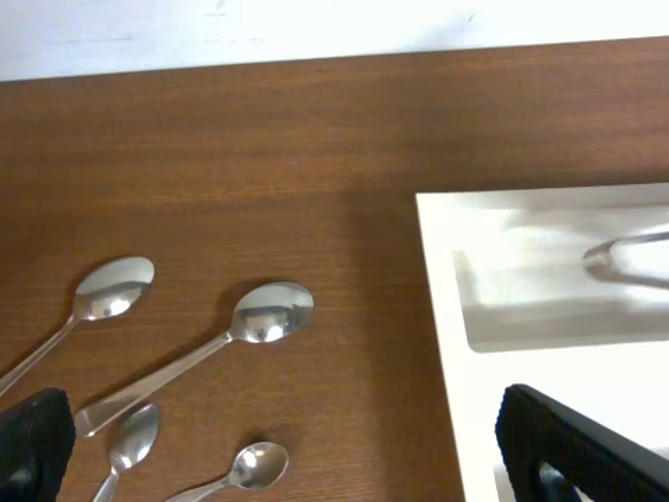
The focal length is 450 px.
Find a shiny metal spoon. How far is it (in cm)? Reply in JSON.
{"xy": [137, 432], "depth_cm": 30.5}
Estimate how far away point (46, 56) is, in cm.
41.4
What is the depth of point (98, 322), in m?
0.338
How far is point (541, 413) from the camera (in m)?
0.081
